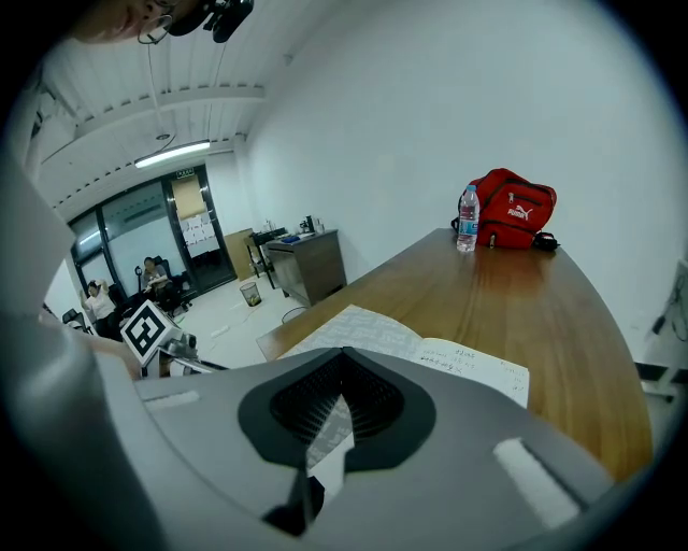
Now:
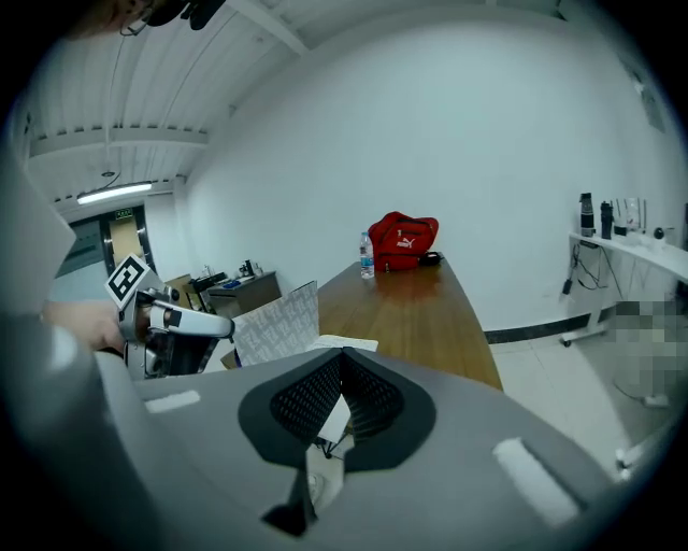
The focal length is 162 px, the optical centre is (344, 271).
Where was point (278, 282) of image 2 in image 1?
[340, 242]
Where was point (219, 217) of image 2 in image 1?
[281, 171]
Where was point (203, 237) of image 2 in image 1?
[265, 192]
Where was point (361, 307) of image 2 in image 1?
[476, 296]
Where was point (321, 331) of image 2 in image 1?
[419, 330]
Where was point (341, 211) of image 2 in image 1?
[428, 161]
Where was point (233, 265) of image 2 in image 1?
[295, 221]
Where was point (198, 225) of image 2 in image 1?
[260, 180]
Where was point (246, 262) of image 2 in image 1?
[307, 217]
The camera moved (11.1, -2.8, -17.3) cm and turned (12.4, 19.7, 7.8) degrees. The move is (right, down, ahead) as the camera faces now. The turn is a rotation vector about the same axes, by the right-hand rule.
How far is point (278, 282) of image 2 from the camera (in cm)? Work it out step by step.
In image 1: (340, 242)
Lens distortion: small
Corrected for the turn = (340, 242) rotated by (-12.4, -19.7, -7.8) degrees = (280, 282)
Parallax in x = 280 - 278 = 2 px, too small to triangulate
Depth ≈ 159.1 cm
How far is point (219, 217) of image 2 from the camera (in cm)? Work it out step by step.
In image 1: (281, 171)
Lens distortion: too large to triangulate
Depth ≈ 175.5 cm
